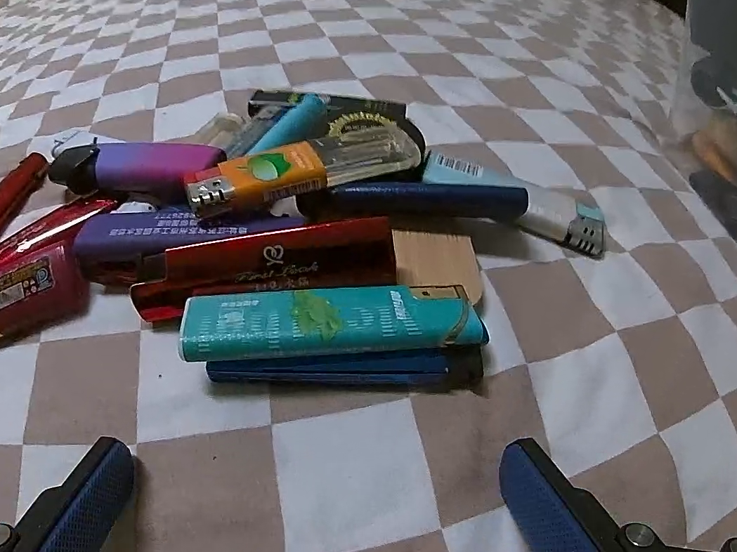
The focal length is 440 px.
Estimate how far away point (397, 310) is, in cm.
11.6
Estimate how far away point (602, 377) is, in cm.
11.7
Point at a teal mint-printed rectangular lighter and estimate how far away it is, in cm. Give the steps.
Pixel: (379, 318)
Edges: (180, 329), (475, 313)
Apparent span = √((475 − 180)² + (329 − 313)²) = 295 px
Real span ≈ 8.0 cm
Distance = focal length × real span / apparent span = 440 × 8.0 / 295 = 11.9 cm
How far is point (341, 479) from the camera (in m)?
0.104
